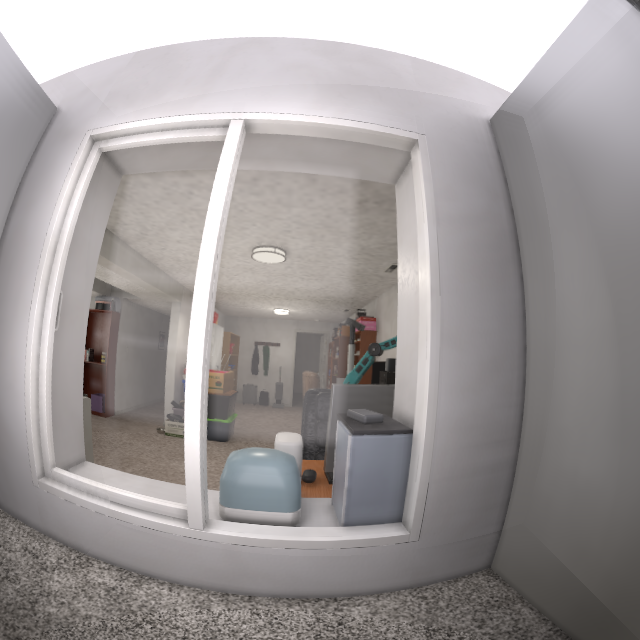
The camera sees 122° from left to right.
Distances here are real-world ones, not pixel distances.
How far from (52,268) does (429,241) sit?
1.104 m

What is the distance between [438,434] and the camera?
668mm

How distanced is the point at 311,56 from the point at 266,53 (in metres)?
0.166

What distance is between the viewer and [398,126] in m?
0.779

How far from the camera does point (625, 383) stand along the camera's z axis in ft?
1.233

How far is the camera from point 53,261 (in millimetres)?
657

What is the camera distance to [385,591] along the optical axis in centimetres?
59.4

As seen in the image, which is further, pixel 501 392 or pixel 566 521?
pixel 501 392

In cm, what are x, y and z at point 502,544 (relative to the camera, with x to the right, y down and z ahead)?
(56.1, 69.0, 62.0)

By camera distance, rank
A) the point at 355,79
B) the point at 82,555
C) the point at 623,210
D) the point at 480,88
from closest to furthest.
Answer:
the point at 623,210
the point at 82,555
the point at 355,79
the point at 480,88

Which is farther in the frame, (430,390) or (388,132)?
(388,132)

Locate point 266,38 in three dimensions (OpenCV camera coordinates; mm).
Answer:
(-210, -1103, 799)

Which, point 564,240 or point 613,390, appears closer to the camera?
point 613,390

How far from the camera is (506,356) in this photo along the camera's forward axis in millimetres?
714

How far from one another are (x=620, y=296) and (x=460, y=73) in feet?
3.605

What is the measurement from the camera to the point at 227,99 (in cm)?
73.7

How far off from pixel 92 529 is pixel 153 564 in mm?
206

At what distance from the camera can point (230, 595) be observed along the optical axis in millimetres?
545

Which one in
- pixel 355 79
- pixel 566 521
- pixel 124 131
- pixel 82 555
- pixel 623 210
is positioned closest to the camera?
pixel 623 210

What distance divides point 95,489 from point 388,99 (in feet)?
4.919

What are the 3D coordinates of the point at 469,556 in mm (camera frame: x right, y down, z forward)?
(450, 712, 628)

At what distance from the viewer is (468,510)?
64.8 cm

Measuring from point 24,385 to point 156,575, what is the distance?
26.23 inches
